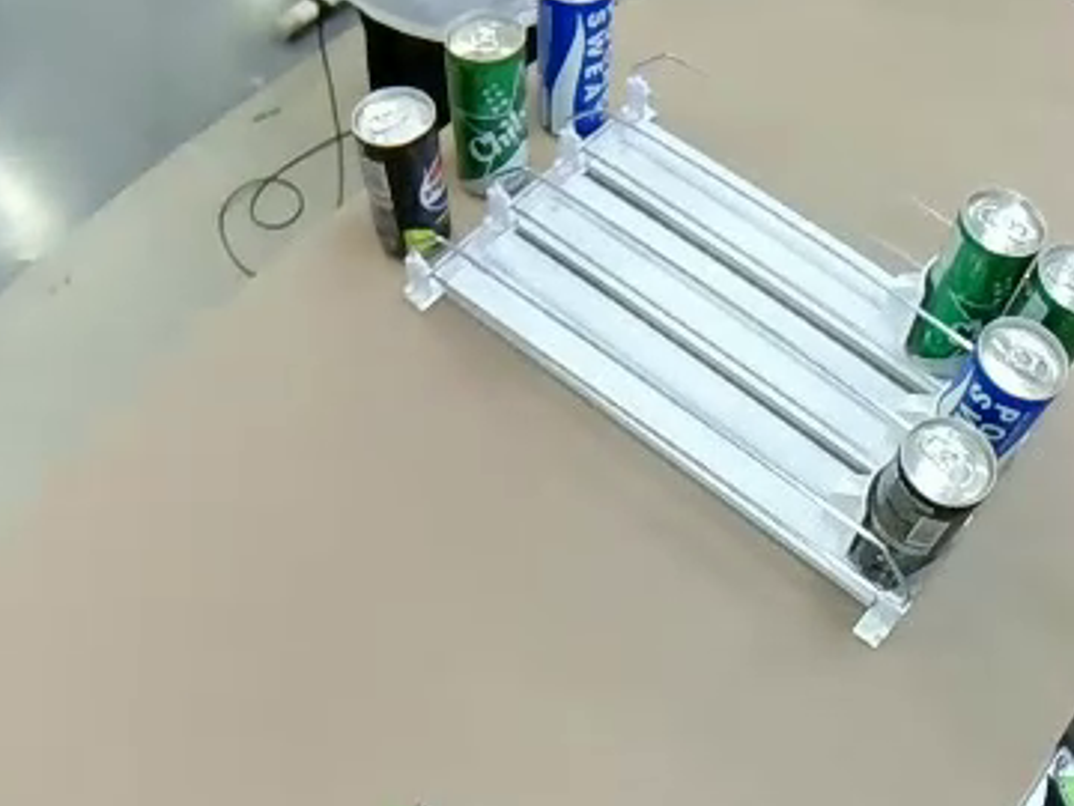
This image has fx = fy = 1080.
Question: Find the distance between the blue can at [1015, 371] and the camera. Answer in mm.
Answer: 539 mm

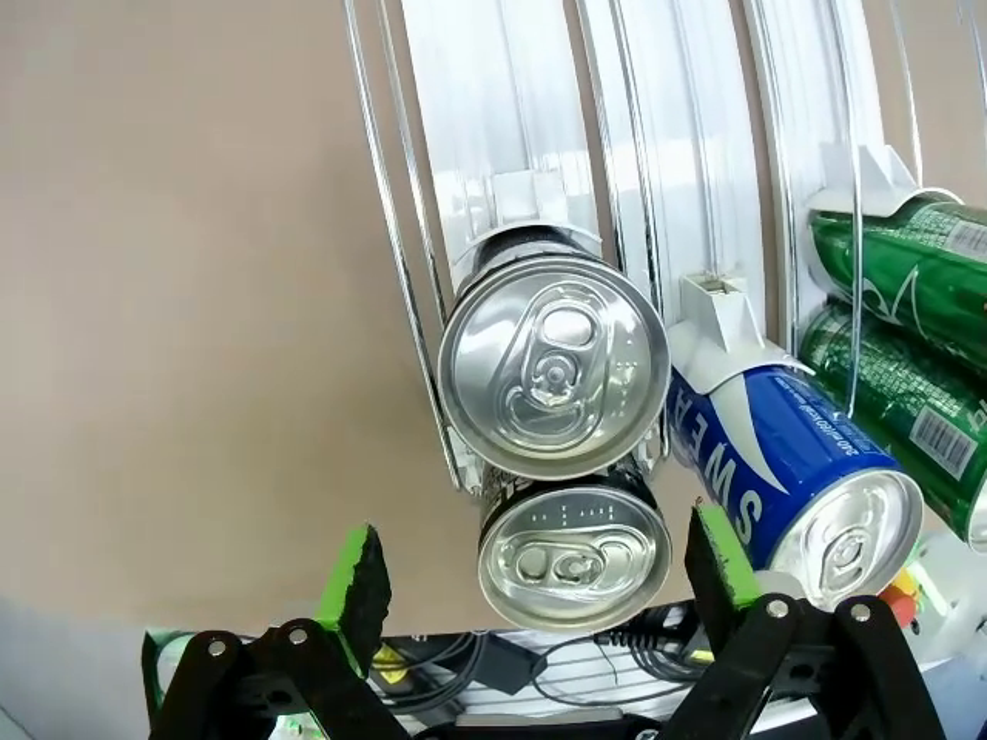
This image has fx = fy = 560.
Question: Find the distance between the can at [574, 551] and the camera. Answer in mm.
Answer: 138 mm

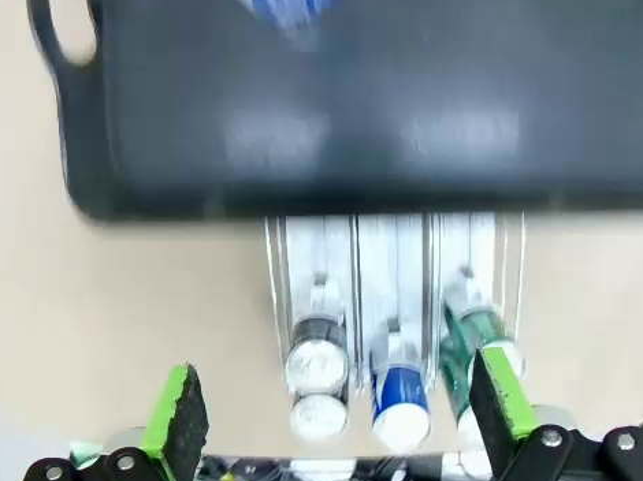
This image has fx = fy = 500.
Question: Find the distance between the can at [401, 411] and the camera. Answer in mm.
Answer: 389 mm

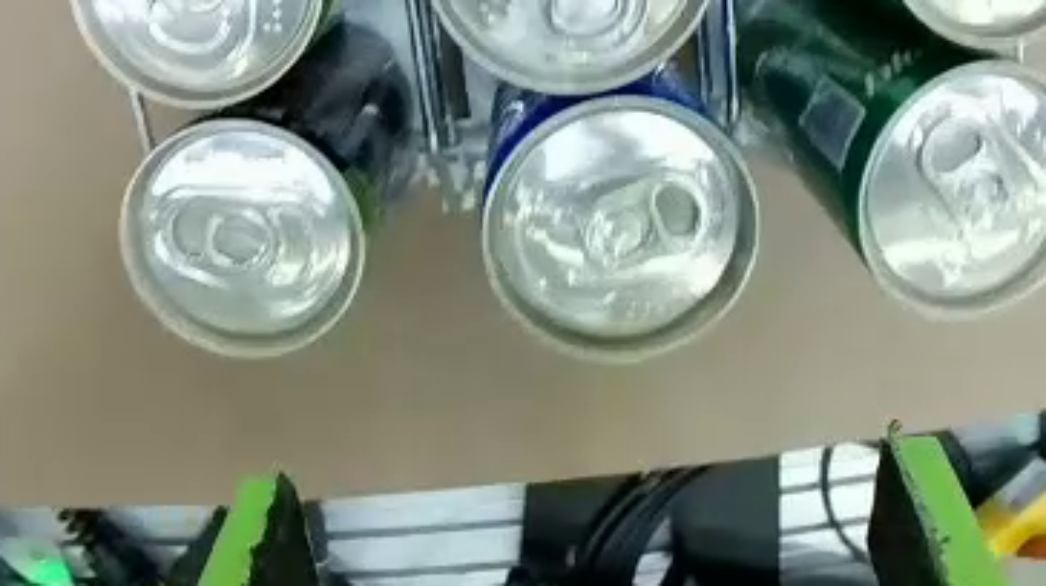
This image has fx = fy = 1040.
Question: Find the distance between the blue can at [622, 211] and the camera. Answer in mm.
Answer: 187 mm

